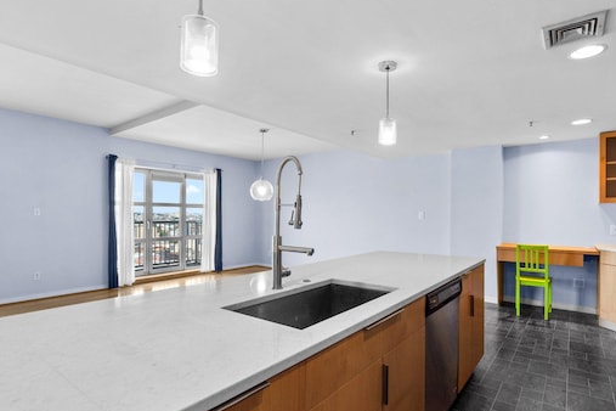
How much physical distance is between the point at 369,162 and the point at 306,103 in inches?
131

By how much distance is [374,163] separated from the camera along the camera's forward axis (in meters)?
6.18

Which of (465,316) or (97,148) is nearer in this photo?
(465,316)

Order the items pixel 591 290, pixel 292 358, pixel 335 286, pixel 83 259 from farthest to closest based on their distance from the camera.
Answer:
pixel 83 259, pixel 591 290, pixel 335 286, pixel 292 358

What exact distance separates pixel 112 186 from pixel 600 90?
6.22 meters

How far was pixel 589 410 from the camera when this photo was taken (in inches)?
79.5

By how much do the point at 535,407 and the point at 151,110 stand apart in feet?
16.3

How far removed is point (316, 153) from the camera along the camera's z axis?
7.02 metres

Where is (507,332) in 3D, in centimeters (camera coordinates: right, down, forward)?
(212, 135, 343)

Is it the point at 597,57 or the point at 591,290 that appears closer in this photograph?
the point at 597,57

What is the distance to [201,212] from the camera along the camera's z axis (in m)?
7.22

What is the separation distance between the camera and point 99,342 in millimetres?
999

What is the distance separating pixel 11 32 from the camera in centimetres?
200

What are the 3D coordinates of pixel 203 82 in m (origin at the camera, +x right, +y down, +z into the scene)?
(-0.77, -0.91, 2.67)

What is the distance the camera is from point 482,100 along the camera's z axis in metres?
2.90

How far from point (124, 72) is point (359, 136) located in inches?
104

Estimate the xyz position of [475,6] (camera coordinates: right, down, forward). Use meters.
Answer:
(0.82, -0.96, 1.65)

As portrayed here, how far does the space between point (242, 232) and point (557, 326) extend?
596 cm

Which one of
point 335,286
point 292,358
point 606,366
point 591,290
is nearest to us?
point 292,358

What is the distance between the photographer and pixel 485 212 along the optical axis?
4.75 metres

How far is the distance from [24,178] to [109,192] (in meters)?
1.03

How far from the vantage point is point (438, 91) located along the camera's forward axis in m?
2.75
